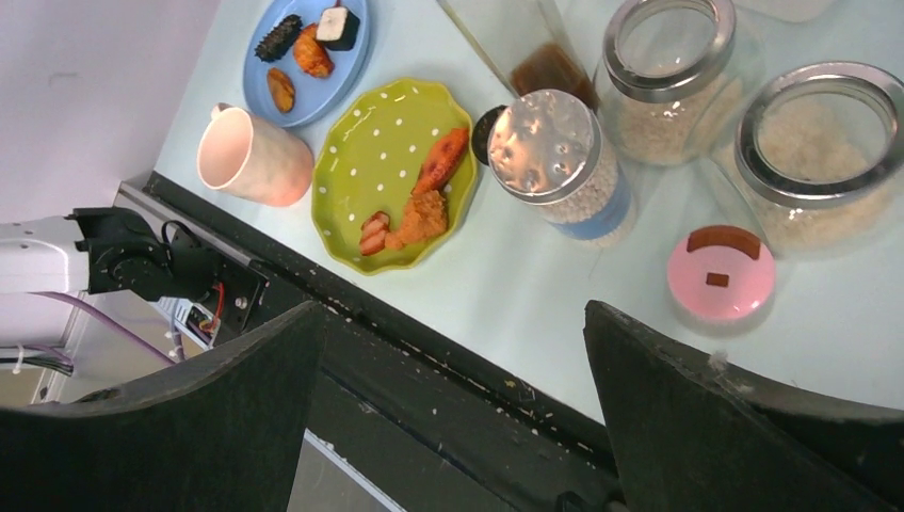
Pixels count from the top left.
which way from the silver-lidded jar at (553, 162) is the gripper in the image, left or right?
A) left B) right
A) left
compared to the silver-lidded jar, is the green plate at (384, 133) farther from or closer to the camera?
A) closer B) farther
B) farther
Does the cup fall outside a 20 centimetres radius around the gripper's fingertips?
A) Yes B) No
A) Yes
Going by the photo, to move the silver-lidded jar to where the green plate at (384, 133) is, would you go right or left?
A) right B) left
B) left
